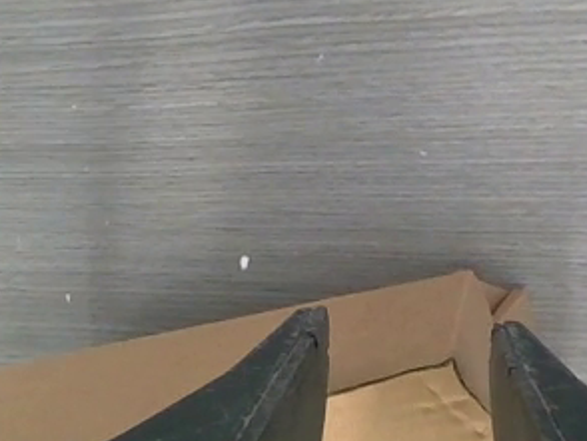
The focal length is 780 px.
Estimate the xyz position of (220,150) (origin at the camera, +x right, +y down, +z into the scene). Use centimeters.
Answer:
(-2.7, -2.7, 31.3)

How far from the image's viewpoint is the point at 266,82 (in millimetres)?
305

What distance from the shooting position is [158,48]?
1.052ft

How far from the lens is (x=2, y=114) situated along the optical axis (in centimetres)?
34.8

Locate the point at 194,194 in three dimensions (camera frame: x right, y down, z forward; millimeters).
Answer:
(-37, -10, 317)

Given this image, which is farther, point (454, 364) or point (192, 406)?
point (454, 364)

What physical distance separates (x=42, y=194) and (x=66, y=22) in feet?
0.23

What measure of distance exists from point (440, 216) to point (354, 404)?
12.0 centimetres

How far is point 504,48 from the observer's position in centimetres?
27.2

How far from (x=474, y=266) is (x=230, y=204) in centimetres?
9.8

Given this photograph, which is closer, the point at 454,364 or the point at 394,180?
the point at 454,364

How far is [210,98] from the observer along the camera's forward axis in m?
0.31

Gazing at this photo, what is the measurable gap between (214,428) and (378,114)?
211 millimetres

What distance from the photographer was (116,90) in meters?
0.33

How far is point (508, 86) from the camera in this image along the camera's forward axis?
272 millimetres

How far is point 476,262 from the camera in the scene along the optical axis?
27.8cm

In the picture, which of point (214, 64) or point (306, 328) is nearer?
point (306, 328)

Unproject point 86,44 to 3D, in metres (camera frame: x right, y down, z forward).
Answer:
(-0.081, -0.070, 0.332)

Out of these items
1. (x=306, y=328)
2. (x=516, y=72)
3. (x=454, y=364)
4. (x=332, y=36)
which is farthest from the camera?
(x=332, y=36)

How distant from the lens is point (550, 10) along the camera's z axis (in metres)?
0.27

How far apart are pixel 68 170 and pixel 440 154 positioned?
0.505ft

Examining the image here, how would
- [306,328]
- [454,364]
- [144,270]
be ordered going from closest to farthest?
[306,328] < [454,364] < [144,270]

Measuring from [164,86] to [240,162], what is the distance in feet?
0.14
